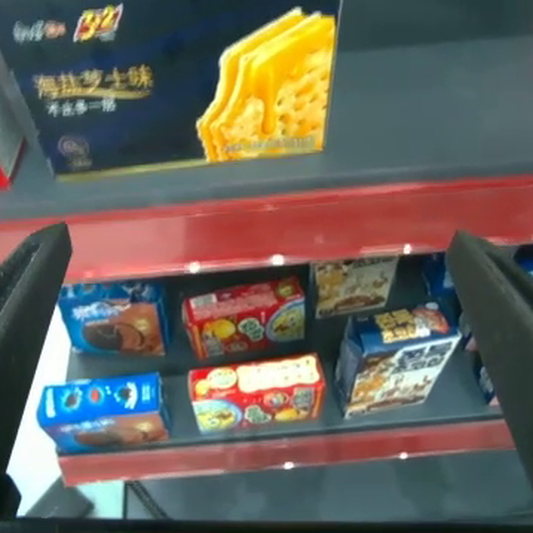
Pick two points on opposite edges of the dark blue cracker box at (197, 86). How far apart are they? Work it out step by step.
True size ≈ 15.4 cm
Endpoints: (18, 86), (330, 86)
Size in the image = 330 - 18 = 312 px
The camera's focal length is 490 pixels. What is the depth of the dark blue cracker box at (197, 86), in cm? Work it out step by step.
Depth = focal length · true size / size in the image = 490 · 15.4 / 312 = 24.2 cm
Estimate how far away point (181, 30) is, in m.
0.215
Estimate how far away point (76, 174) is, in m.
0.275
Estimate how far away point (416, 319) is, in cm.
46.7
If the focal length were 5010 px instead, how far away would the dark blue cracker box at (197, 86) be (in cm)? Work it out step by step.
Depth = focal length · true size / size in the image = 5010 · 15.4 / 312 = 247.3 cm
